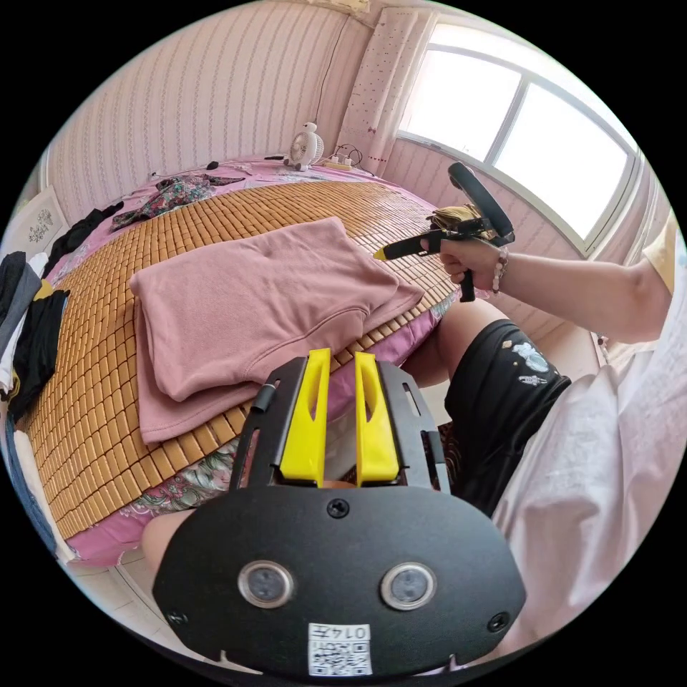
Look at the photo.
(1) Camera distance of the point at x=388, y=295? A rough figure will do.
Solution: 45 centimetres.
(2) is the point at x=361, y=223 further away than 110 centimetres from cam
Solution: No.
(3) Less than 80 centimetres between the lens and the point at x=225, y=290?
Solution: Yes.
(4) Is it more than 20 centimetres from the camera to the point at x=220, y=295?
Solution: Yes.
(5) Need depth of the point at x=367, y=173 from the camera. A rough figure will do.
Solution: 139 centimetres.
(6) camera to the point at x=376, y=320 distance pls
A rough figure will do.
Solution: 41 centimetres.
